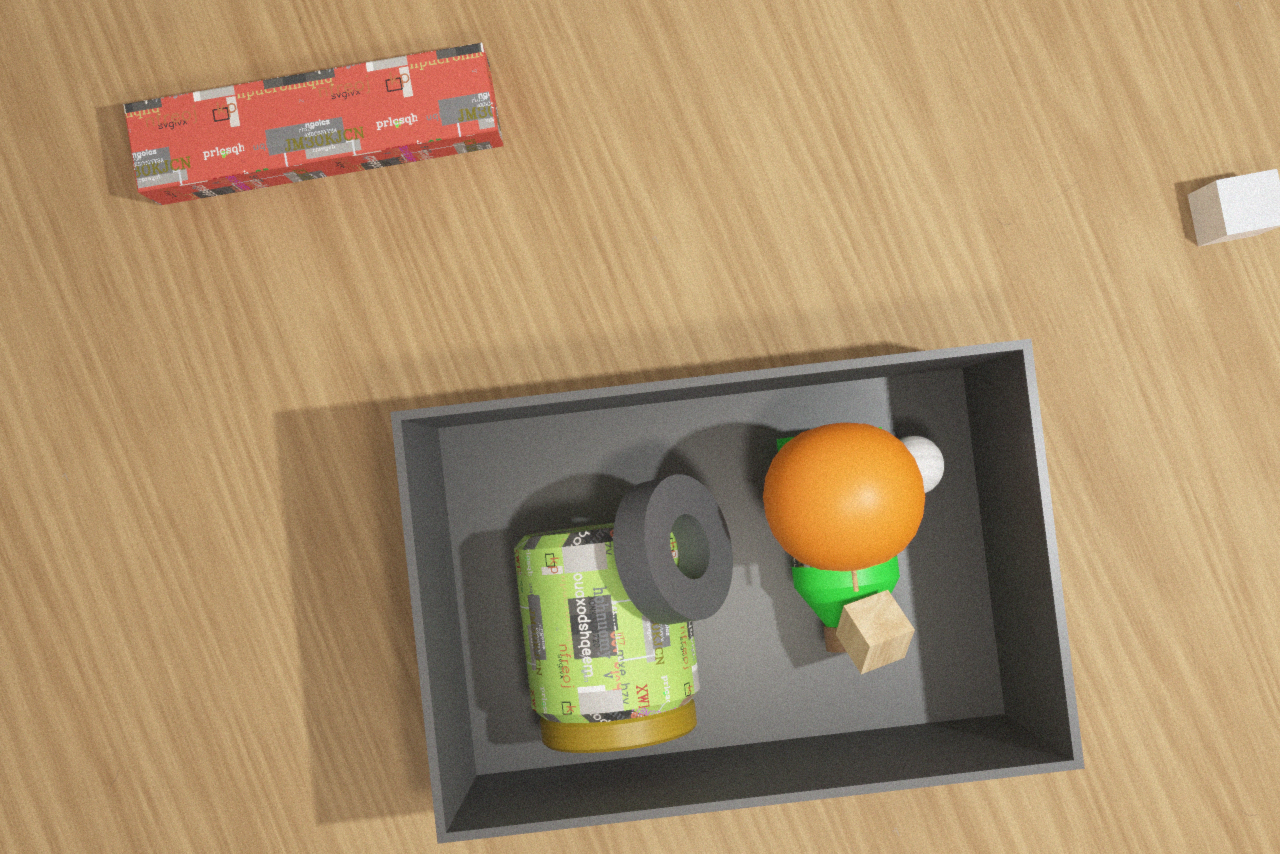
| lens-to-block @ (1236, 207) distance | 0.711 m |
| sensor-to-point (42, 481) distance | 0.742 m |
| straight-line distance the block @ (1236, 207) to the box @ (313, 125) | 0.491 m |
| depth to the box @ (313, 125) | 0.712 m |
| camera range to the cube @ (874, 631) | 0.662 m |
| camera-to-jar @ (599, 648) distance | 0.650 m |
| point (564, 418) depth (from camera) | 0.741 m |
